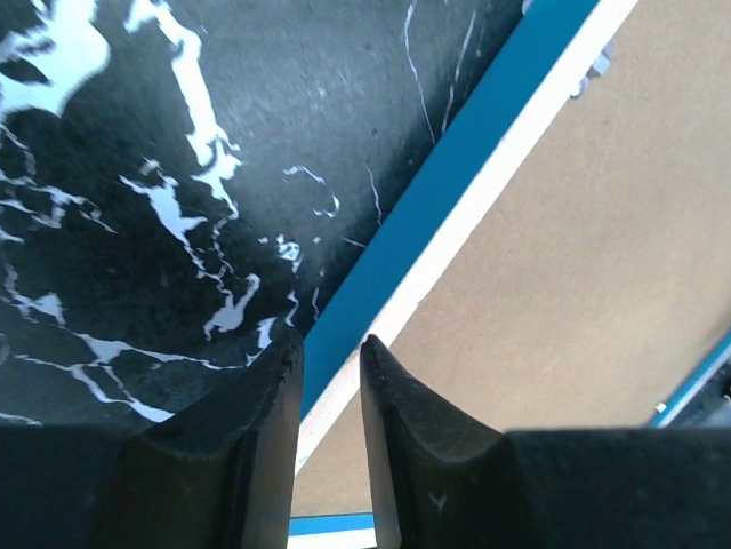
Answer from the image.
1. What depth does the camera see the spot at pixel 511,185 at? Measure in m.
0.174 metres
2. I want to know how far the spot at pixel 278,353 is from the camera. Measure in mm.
118 millimetres
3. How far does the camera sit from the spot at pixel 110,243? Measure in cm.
11.3 centimetres
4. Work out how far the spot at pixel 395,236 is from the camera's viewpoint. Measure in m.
0.154 metres
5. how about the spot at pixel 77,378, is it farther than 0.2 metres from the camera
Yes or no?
no
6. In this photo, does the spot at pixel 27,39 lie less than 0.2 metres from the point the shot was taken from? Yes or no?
yes
